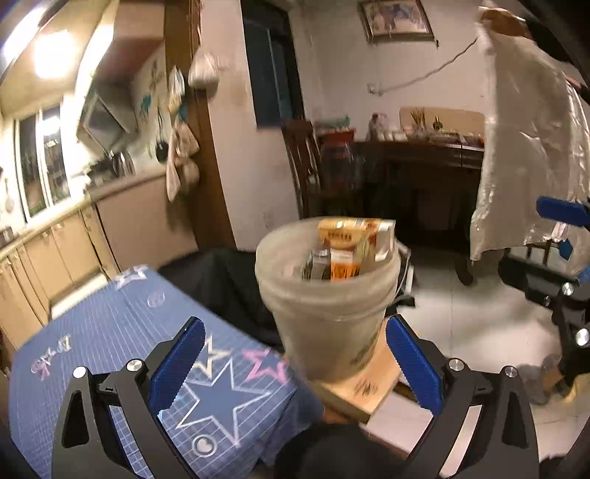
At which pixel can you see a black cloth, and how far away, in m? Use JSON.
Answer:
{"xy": [228, 280], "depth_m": 0.891}

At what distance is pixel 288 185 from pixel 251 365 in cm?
141.0

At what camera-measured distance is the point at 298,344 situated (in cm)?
37.4

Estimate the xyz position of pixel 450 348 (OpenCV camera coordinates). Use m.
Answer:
(0.633, 0.402, 0.700)

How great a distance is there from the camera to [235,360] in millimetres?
254

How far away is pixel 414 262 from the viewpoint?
129.4 cm

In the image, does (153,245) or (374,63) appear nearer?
(153,245)

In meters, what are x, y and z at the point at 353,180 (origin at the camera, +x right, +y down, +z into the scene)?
(0.463, -0.553, 1.700)

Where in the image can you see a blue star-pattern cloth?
(110, 350)

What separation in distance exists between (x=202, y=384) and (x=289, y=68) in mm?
2222

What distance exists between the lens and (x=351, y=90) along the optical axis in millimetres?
1559

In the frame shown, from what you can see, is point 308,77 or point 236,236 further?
point 308,77

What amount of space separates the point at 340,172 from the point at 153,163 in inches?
55.31

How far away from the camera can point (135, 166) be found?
4.718ft

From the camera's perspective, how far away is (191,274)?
86.5 cm

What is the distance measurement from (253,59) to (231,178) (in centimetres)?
89.2

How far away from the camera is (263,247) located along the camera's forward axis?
1.345 ft

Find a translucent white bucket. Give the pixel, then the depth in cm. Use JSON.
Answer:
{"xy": [328, 313], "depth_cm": 29.0}

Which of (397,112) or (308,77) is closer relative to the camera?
(397,112)

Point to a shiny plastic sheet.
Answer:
(527, 165)

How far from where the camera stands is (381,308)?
1.009 ft
